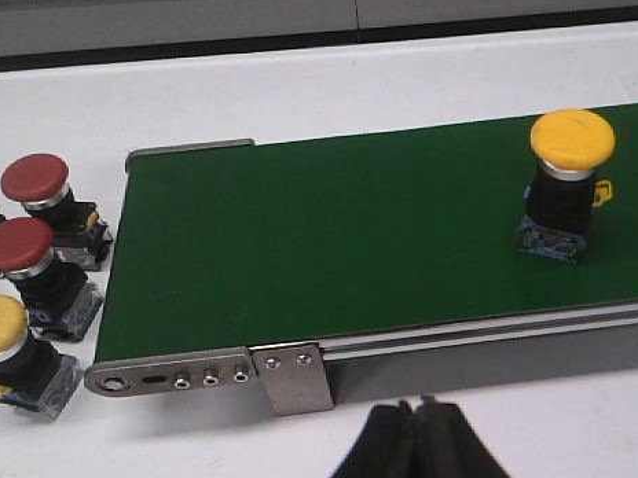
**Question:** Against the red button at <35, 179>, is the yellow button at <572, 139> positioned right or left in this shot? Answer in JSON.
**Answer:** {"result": "right"}

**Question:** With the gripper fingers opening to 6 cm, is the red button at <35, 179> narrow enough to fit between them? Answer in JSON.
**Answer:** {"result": true}

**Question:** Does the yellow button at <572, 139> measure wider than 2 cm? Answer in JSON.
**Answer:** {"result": true}

